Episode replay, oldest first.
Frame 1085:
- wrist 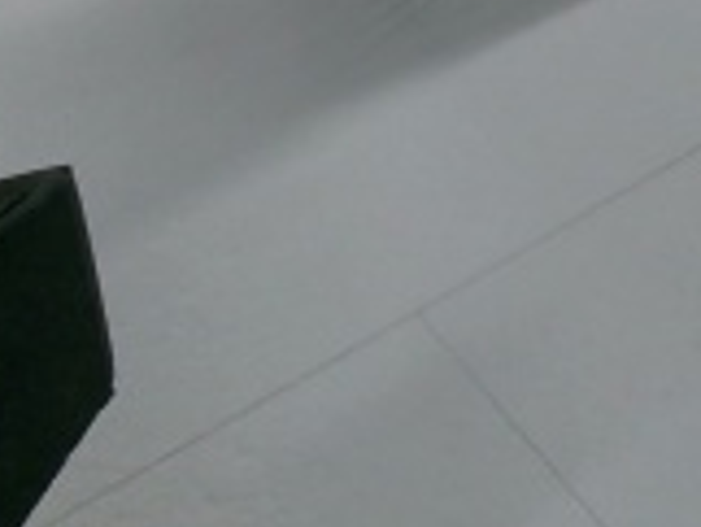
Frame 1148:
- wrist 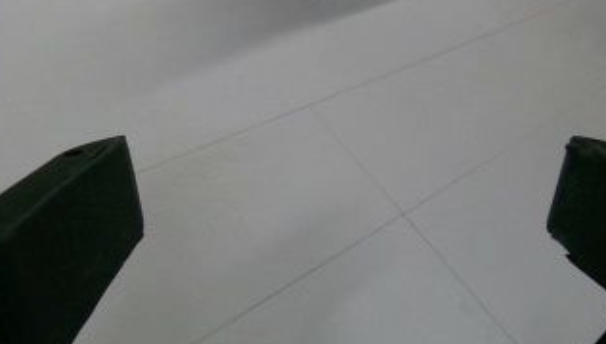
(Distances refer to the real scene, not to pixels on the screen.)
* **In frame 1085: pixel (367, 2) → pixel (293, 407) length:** 14.6cm.
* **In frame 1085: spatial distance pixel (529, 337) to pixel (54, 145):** 13.5cm.
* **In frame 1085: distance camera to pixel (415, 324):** 23.7cm.
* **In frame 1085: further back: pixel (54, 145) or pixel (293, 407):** Pixel (54, 145).
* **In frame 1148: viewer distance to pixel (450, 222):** 23.0cm.
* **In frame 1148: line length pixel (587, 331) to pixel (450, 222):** 8.7cm.
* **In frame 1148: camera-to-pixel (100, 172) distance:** 7.5cm.
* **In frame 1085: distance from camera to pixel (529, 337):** 23.6cm.
